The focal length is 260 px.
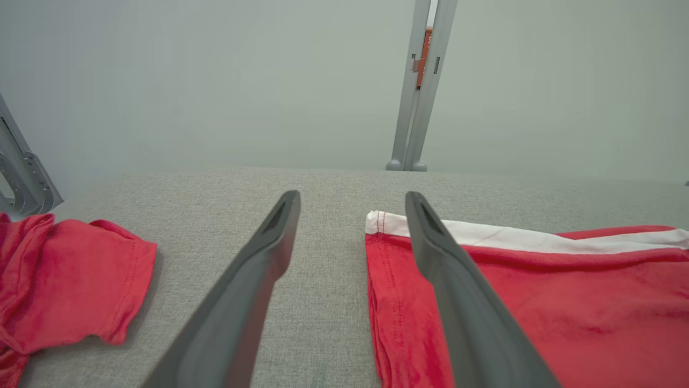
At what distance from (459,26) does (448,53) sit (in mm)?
53

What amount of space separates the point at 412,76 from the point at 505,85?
0.721 feet

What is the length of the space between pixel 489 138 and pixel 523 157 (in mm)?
123

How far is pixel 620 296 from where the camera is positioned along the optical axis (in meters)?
0.18

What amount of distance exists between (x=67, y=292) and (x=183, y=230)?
0.321ft

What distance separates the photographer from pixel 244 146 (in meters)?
0.68

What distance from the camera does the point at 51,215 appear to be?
0.22 m

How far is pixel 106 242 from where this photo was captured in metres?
0.21

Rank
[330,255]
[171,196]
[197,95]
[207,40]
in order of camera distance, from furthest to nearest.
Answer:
[197,95]
[207,40]
[171,196]
[330,255]

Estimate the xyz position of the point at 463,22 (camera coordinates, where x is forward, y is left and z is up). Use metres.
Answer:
(0.531, -0.251, 0.337)

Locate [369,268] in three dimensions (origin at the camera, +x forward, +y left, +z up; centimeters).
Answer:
(20.7, -2.2, -6.5)

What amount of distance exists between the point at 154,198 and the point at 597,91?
0.92 m

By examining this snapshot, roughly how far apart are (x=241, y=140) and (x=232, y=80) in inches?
5.74

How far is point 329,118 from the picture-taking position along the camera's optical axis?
64.3 cm

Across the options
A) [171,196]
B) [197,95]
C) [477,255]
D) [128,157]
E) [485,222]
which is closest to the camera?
[477,255]

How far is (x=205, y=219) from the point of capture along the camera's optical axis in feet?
0.92

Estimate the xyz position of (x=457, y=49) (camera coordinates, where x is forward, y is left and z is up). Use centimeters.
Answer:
(55.7, -24.8, 29.4)

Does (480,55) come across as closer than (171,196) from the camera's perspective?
No

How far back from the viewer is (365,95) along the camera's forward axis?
616 mm

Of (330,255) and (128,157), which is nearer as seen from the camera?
(330,255)

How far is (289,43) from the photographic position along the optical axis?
1.820 feet

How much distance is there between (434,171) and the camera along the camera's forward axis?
71.8 centimetres

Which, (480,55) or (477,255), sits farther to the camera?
(480,55)
